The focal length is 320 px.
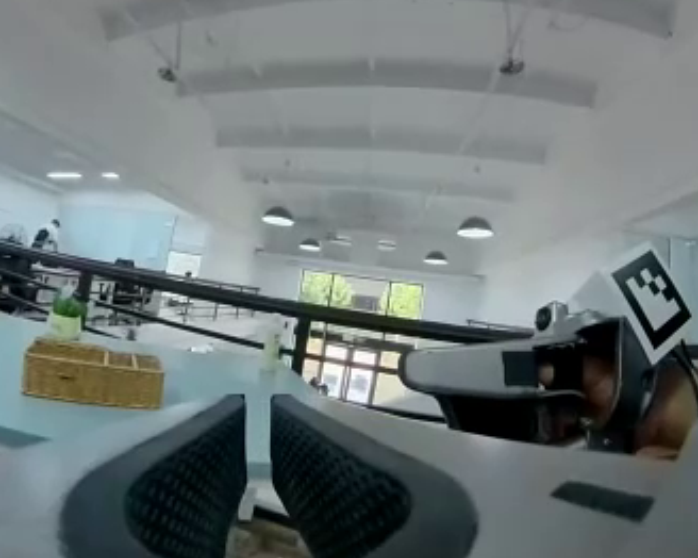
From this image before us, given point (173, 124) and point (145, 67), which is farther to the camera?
point (173, 124)

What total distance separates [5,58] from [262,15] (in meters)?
2.52

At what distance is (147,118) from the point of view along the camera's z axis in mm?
3307

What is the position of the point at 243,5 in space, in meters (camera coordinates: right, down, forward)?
(-0.800, -2.459, 2.175)

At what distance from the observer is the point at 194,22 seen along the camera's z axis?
2.47m

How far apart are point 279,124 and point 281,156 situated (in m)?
0.67

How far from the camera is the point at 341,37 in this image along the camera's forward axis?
2928 mm

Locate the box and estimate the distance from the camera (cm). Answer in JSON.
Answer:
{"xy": [92, 378], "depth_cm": 50.5}

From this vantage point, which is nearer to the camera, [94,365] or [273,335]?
[94,365]

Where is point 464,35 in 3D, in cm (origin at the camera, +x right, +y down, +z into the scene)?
(131.7, -237.1, 278.7)

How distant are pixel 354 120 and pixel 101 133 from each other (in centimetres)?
344.4

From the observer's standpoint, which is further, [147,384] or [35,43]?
[35,43]

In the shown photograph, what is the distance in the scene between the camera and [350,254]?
6.17 metres

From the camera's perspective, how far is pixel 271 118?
14.527 feet

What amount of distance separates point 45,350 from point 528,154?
219.47 inches

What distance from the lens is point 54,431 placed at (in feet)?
1.21

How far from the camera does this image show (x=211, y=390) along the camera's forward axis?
0.81 metres

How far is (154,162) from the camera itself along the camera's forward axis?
3.67 m
